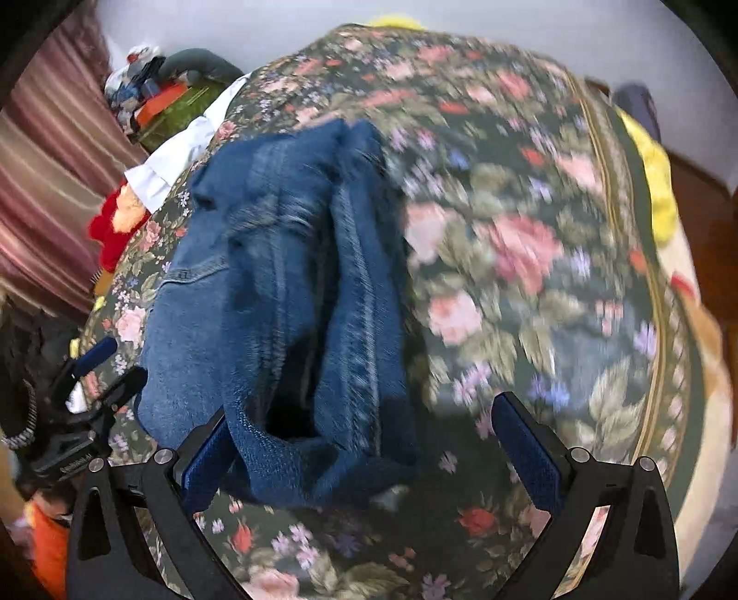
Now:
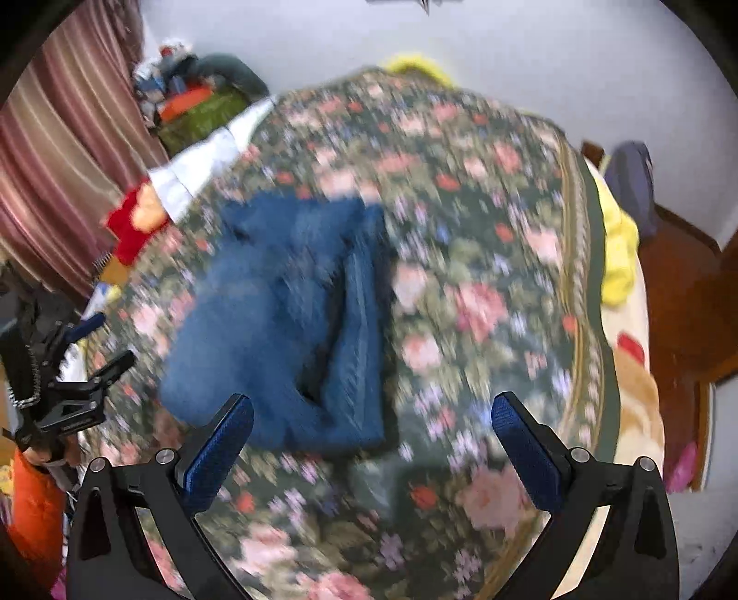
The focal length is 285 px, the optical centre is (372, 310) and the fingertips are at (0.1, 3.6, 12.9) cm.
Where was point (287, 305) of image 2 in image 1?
[253, 276]
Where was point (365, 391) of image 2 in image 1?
[378, 392]
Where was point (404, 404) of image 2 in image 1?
[441, 395]
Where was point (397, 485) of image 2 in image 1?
[441, 512]
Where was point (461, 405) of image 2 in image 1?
[518, 384]
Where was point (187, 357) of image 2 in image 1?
[154, 367]
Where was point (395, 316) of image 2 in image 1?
[411, 270]
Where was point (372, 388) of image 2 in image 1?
[390, 382]
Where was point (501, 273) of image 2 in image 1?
[542, 200]
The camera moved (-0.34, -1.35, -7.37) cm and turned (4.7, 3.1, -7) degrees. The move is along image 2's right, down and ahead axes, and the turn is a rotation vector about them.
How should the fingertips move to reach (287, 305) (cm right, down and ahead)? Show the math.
Same point in image 1: (253, 276)
Lens distortion: small
Without the rotation = (253, 276) rotated by (-4.7, -3.1, 7) degrees = (239, 284)
Disparity in x = 239 - 287 = -48 px
Pixels from centre = 239 - 372 = -133 px
Depth = (focal length × move right - pixels from centre × move ahead) / disparity = (285 × (-0.34) - (-133) × (-7.37)) / (-48) = (-96.9 - 980.21) / (-48) = -1077.11 / (-48) = 22.4 cm
Right of the camera ≈ -6.9 cm
Down from the camera ≈ -0.4 cm
Offset = (right, down, depth) - fingertips = (-6.9, -0.4, 22.4) - (0.1, 3.6, 12.9) = (-7.0, -4.0, 9.5) cm
Is that point where the fingertips would close? no
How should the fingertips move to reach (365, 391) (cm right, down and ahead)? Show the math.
Same point in image 1: (378, 392)
Lens distortion: too large to triangulate
Depth by eye ≈ 20.3 cm
Right of the camera = (x - centre x) × depth / focal length = (365 - 372) × 20.3 / 285 = -0.5 cm
Down from the camera = (y - centre y) × depth / focal length = (391 - 310) × 20.3 / 285 = 5.8 cm
Offset = (right, down, depth) - fingertips = (-0.5, 5.8, 20.3) - (0.1, 3.6, 12.9) = (-0.6, 2.2, 7.4) cm
Is that point where the fingertips would close? no
